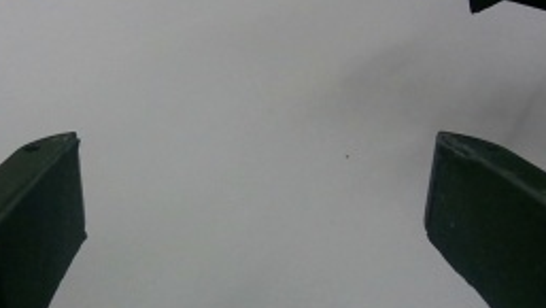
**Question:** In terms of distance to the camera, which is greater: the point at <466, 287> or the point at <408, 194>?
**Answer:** point at <408, 194>

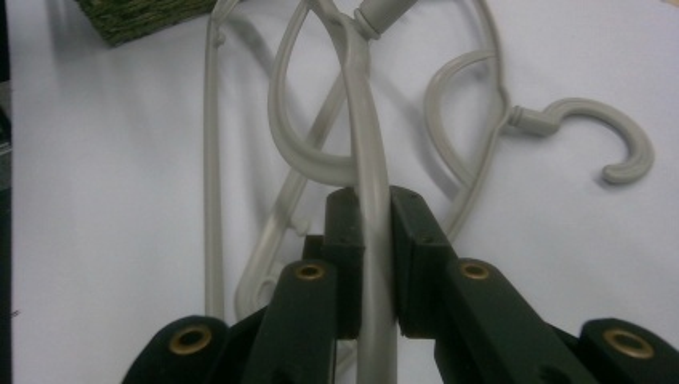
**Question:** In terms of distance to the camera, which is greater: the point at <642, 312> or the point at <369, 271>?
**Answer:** point at <642, 312>

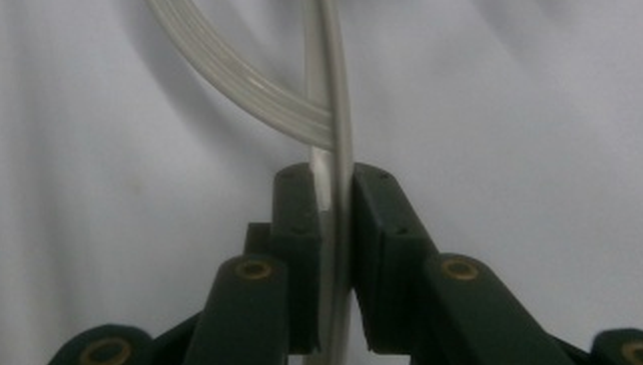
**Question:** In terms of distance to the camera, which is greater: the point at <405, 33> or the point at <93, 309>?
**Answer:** point at <405, 33>

